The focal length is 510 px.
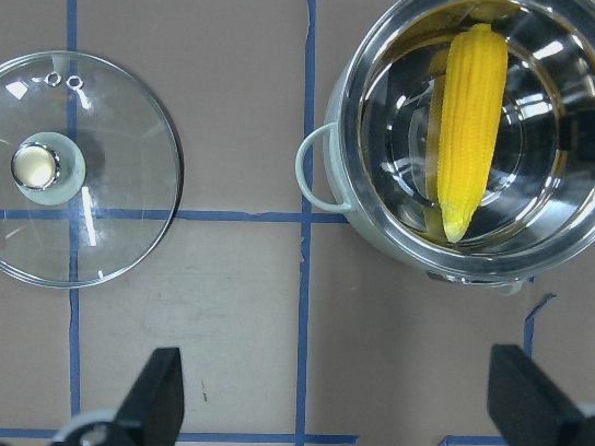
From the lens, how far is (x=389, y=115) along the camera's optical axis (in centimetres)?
48.2

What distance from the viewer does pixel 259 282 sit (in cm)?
53.0

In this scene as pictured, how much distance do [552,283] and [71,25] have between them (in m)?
0.559

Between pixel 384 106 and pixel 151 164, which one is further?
pixel 151 164

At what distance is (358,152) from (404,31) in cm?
10.0

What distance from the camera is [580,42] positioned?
404mm

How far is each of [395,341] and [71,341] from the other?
0.339 m

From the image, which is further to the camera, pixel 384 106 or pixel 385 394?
pixel 385 394

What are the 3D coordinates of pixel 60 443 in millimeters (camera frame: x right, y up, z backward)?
(-46, -42, -97)

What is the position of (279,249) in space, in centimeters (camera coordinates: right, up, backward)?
(-1.9, -2.8, -52.9)

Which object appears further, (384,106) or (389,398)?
(389,398)

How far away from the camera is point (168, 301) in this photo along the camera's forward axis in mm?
530

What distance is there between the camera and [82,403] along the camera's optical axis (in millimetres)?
533

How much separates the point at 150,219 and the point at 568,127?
1.268 ft

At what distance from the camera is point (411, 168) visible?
1.602 feet

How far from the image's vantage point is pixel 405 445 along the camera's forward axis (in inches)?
21.28

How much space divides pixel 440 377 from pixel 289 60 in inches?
14.37

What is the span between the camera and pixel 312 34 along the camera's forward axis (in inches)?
20.45

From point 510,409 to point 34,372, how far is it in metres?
0.531

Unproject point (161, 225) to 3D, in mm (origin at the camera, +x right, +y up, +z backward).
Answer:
(-139, -3, -523)

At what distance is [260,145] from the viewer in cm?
52.4
